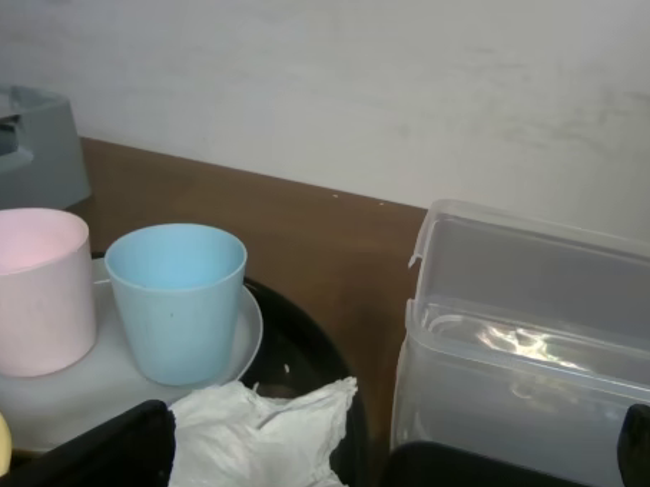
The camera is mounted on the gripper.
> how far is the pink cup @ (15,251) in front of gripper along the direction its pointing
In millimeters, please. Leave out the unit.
185
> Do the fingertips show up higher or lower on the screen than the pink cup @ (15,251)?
lower
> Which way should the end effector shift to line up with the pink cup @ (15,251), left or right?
left
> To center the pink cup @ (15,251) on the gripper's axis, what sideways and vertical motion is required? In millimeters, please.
left: 234, then down: 43
